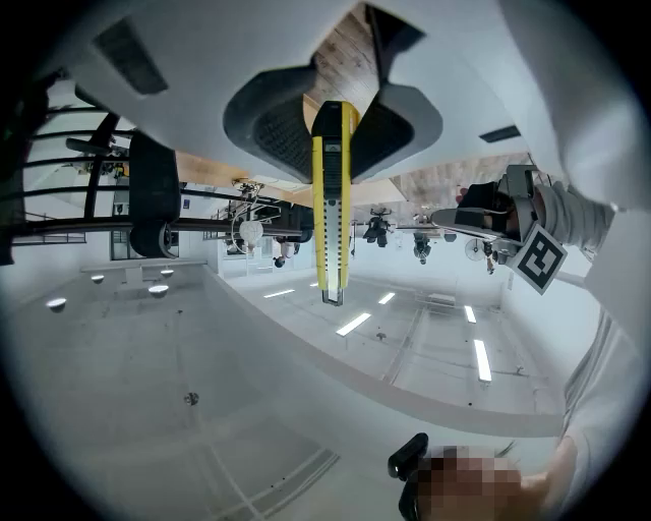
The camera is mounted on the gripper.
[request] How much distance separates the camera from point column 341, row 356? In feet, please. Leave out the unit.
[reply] 10.1
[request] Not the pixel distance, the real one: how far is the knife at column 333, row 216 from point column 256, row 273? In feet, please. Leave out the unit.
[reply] 19.0
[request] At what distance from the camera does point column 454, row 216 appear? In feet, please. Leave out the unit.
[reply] 0.6
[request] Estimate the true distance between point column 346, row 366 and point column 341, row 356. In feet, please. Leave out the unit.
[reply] 7.4
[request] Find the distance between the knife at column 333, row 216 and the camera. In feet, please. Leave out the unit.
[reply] 0.3
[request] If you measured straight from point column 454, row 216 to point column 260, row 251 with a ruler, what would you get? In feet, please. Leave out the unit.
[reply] 18.5
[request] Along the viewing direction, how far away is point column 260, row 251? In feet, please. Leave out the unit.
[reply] 17.2
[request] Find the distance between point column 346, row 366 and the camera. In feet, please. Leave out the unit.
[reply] 3.9
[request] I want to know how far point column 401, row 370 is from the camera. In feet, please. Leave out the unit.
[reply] 7.8
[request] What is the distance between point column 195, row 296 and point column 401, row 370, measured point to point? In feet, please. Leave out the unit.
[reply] 19.7
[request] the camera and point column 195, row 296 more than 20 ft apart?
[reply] no
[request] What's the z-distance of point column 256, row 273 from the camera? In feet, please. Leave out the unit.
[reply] 17.3
